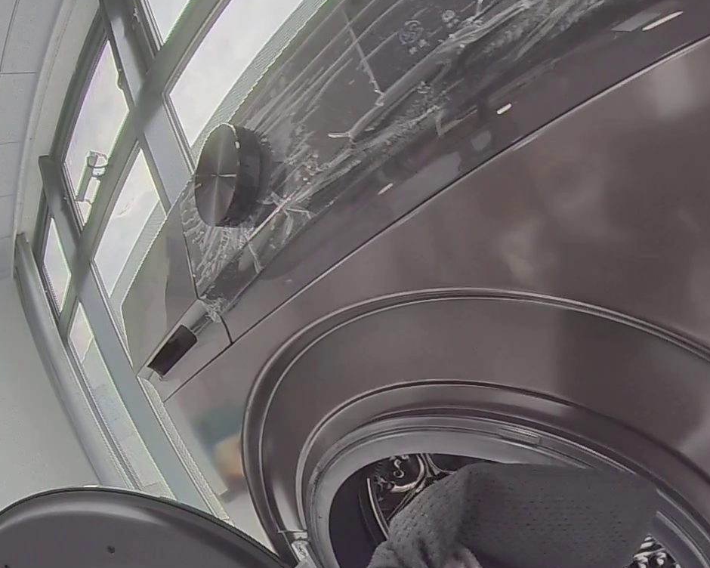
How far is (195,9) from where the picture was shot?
1.36 m

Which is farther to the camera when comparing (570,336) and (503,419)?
(503,419)

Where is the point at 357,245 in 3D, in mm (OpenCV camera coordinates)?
(1, -18, 188)

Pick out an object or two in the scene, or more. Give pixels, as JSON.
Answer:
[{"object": "cloth", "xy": [536, 526]}]

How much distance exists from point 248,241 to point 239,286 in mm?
35

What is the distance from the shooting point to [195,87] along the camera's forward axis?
4.846ft

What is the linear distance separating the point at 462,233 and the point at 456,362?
2.41 inches

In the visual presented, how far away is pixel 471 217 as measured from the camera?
15.1cm

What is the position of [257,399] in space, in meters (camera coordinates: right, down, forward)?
(-0.074, 0.084, 0.283)

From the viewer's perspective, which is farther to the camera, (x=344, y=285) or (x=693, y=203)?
(x=344, y=285)

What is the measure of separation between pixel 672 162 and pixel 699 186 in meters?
0.01

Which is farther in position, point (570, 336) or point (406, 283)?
point (406, 283)

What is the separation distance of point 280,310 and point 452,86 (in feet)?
0.50

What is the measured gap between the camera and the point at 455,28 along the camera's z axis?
0.13 m

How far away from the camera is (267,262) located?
227 mm

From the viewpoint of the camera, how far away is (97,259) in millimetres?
2384

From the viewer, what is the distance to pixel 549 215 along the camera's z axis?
0.13 m

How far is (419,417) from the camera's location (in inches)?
7.80
